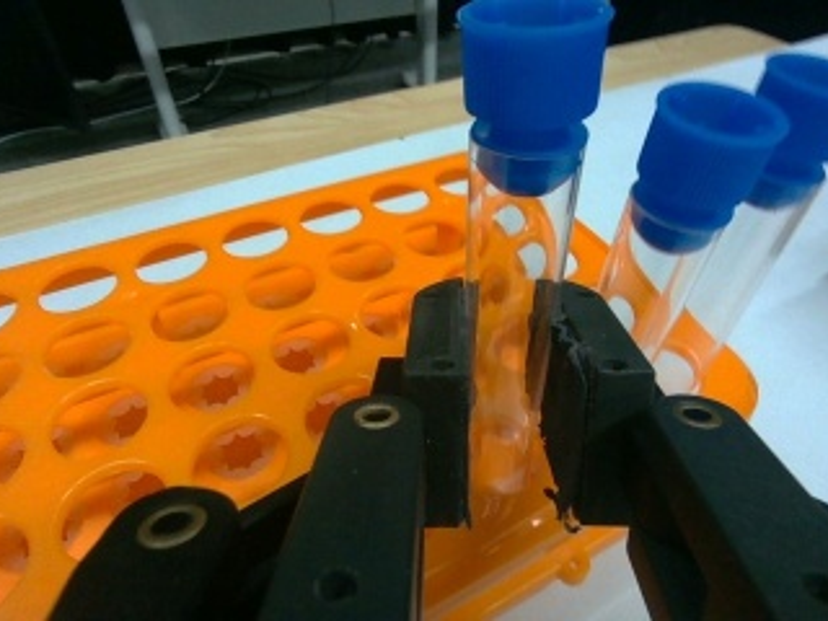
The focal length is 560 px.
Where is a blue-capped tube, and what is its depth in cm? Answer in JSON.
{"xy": [718, 128], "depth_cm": 6.1}
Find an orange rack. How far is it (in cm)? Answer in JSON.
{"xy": [128, 368], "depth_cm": 12.3}
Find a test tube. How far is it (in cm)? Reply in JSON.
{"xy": [826, 94], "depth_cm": 7.5}
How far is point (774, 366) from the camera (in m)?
0.195
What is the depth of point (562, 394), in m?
0.080
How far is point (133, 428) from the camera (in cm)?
11.8
